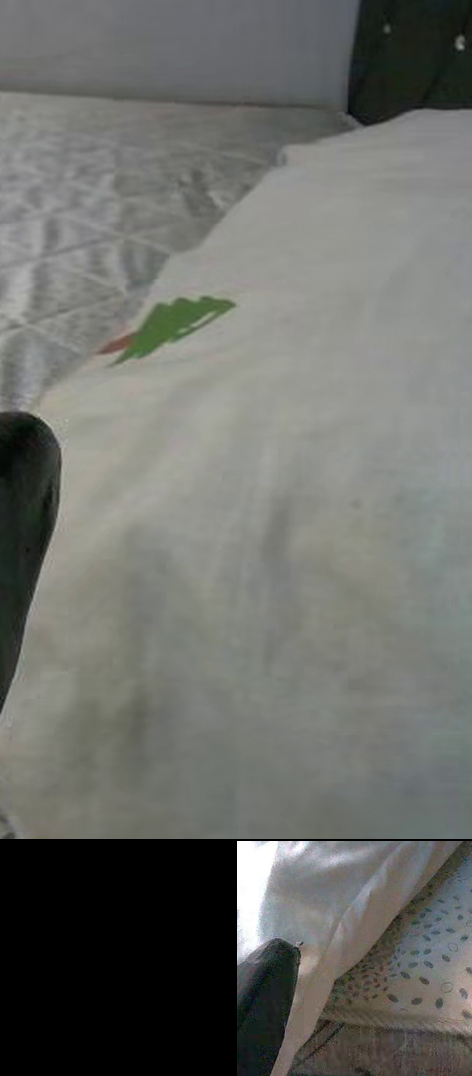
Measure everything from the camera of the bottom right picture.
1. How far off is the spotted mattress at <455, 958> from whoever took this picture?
Roughly 220 mm
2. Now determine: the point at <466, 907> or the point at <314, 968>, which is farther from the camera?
The point at <466, 907>
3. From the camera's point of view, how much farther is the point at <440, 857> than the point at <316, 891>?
Roughly 96 mm
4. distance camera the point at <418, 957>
Roughly 223 mm
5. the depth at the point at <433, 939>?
Roughly 234 mm
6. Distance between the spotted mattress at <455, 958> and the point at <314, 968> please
Roughly 137 mm
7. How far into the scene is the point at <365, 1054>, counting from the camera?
Roughly 198 mm
